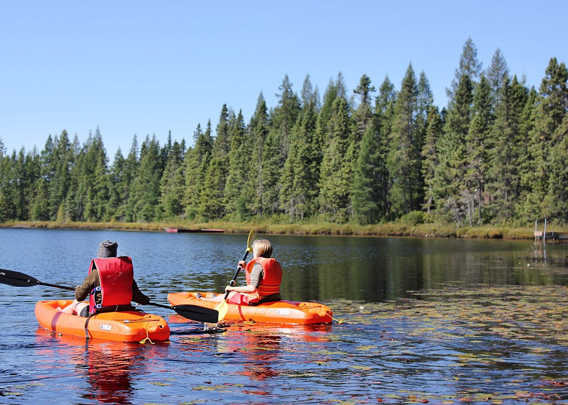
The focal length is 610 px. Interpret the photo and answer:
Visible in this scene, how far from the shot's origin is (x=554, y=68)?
199ft

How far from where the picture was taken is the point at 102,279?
10968mm

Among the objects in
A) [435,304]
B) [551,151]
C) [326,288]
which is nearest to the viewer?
[435,304]

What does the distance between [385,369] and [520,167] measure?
5931 cm

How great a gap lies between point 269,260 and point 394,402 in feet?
20.3

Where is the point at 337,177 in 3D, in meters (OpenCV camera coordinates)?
(6.80, -3.14, 77.89)

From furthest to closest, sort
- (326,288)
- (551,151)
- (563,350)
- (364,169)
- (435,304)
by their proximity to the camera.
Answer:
(364,169) → (551,151) → (326,288) → (435,304) → (563,350)

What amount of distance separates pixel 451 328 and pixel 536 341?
1.89 metres

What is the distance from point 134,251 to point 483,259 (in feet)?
77.6

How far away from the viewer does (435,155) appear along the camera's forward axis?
75.2 metres

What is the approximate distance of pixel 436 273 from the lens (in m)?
26.3

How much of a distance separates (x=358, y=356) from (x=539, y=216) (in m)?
54.1

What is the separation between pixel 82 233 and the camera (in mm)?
78345

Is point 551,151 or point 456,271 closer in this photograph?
point 456,271

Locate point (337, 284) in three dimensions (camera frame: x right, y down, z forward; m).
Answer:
(1.95, 2.99, 22.16)

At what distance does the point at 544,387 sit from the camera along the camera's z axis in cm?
822

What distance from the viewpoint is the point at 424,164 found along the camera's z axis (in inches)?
3012

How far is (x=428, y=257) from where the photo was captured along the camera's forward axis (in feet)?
119

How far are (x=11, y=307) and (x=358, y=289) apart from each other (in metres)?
10.8

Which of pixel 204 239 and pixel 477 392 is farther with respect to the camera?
pixel 204 239

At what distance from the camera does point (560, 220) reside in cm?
5749

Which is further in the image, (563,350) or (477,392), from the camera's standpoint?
(563,350)

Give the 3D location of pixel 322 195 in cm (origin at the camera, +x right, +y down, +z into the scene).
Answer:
(497, -96, 7896)
